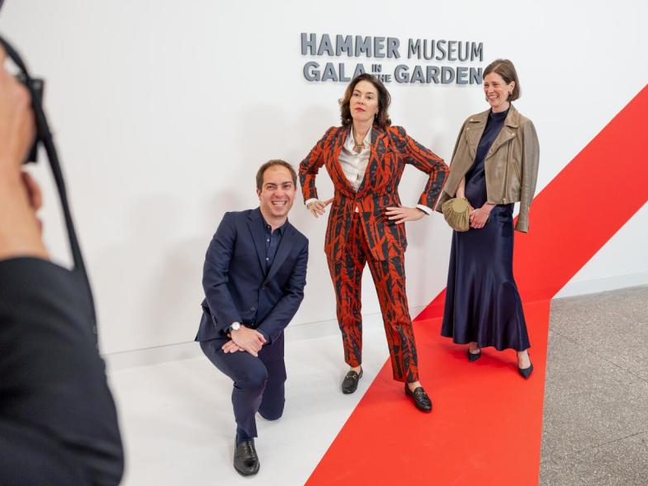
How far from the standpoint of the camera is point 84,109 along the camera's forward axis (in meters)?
3.11

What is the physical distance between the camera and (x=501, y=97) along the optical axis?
121 inches

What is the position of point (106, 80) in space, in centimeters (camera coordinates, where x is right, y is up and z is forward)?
(-115, 86, 311)

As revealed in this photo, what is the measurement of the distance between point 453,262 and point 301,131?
1.23m

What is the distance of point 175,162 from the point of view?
131 inches

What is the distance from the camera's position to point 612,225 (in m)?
4.55

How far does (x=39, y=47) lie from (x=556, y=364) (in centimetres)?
335

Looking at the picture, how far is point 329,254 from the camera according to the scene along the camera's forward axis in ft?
10.1

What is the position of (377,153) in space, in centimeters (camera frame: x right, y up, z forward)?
(27, 45, 287)

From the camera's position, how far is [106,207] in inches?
129

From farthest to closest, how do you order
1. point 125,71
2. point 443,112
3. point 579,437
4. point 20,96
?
point 443,112 > point 125,71 > point 579,437 > point 20,96

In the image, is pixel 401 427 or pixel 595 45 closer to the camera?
pixel 401 427

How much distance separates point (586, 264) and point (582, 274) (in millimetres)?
86

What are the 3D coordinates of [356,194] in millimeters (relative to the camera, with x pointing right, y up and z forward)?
(168, 245, 2933)

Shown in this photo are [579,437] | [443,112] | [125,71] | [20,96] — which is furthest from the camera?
[443,112]

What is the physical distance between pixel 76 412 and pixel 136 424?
2580 millimetres

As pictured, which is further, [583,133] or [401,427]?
[583,133]

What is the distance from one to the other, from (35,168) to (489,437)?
8.49ft

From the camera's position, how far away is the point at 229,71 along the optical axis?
3.32 m

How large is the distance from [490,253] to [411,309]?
103 centimetres

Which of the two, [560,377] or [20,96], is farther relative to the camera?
[560,377]

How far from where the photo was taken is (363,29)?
139 inches

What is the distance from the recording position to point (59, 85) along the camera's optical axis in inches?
120
